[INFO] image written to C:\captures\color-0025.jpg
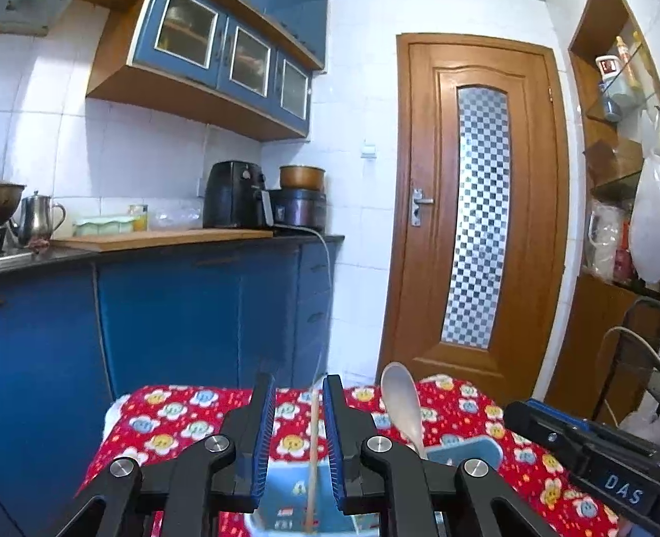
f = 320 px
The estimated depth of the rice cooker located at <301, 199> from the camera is one thousand four hundred twenty-seven millimetres.
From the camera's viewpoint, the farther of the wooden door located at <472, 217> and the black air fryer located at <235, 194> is the wooden door.
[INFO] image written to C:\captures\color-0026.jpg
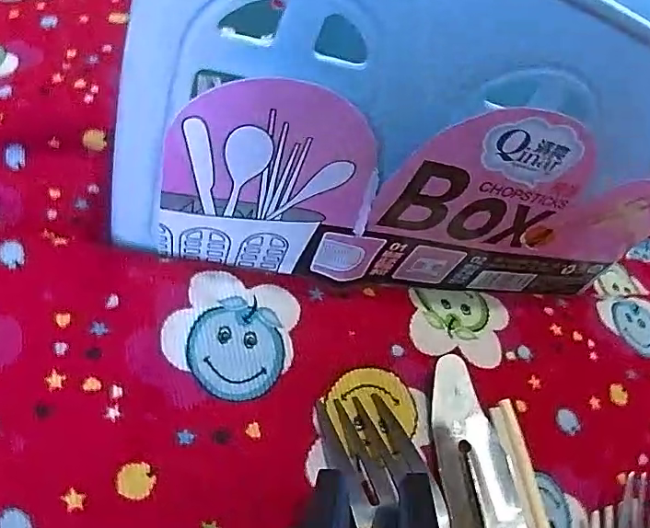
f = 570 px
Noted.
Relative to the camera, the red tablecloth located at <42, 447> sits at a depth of one hundred thirteen millimetres.
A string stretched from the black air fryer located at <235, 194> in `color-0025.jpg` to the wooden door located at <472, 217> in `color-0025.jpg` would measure one thousand fifty millimetres.
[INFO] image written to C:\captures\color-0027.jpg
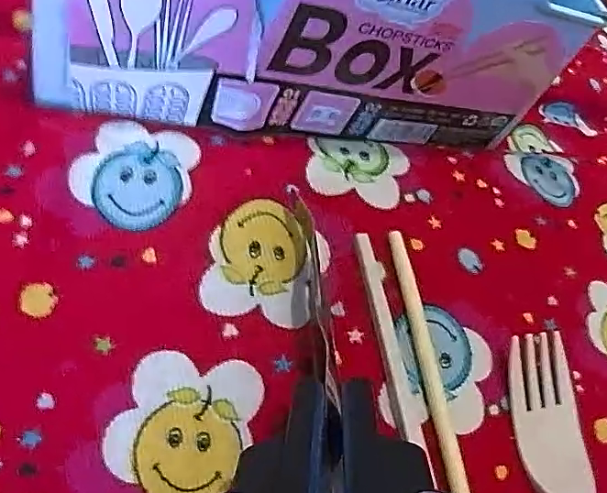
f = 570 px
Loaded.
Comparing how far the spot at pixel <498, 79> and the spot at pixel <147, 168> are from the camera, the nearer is the spot at pixel <147, 168>.
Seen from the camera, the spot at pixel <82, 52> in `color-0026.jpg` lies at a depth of one hundred ninety-eight millimetres.
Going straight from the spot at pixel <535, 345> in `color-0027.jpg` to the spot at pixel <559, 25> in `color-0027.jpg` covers one hundred six millimetres.
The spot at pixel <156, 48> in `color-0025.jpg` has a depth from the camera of six hundred eighty-three millimetres.
